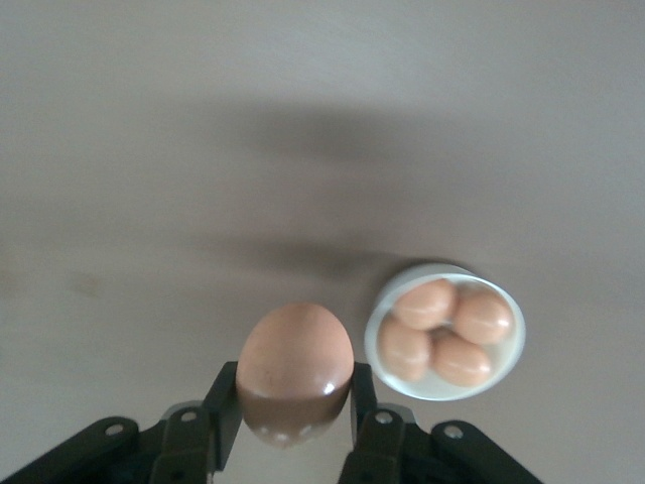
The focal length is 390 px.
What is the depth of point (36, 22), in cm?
27.2
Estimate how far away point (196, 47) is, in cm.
27.4
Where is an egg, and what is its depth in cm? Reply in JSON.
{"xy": [295, 368], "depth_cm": 13.5}
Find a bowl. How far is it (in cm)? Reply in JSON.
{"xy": [509, 359], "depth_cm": 30.9}
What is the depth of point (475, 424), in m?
0.390
